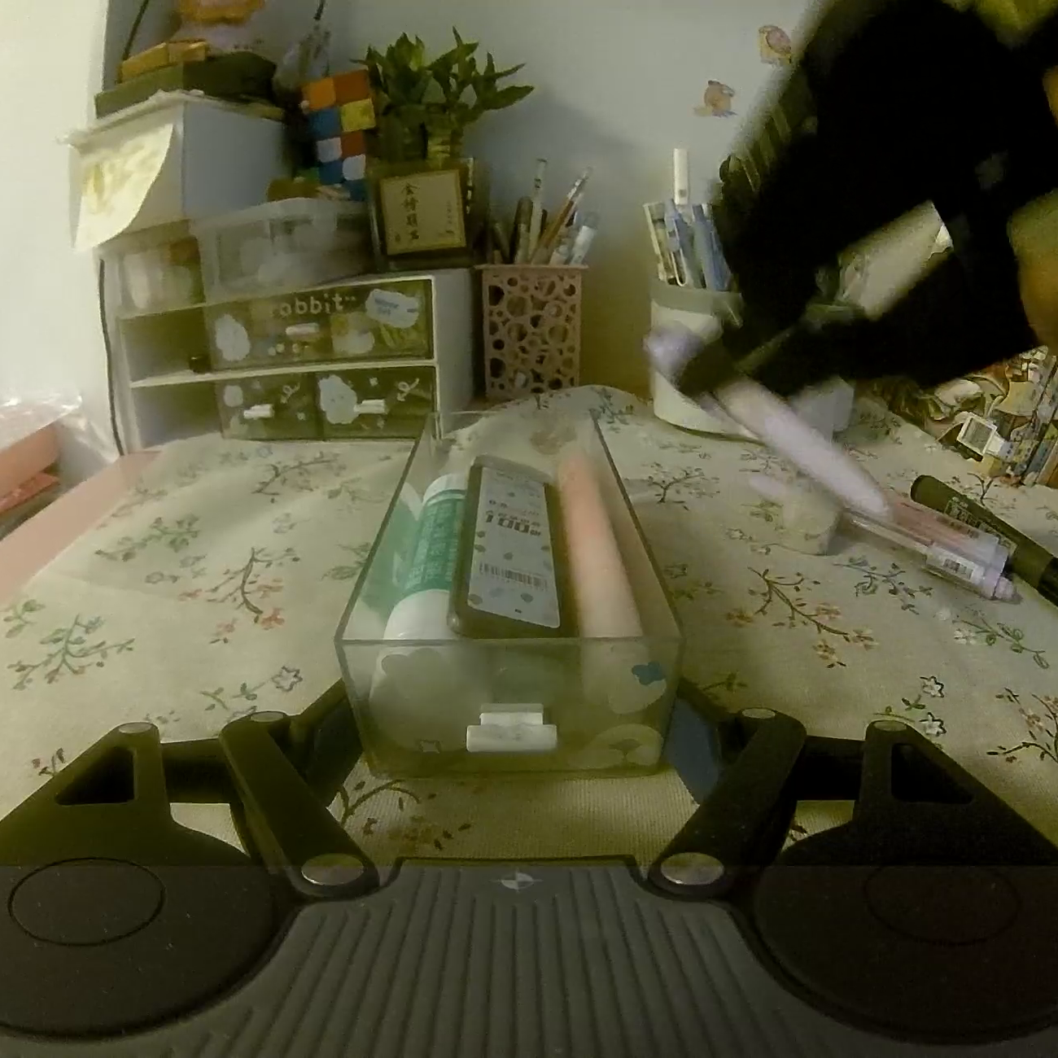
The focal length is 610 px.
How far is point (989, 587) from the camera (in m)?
0.19
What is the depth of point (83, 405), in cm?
47.6
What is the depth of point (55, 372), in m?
0.47
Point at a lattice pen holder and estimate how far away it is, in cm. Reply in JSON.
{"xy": [528, 303], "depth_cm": 38.9}
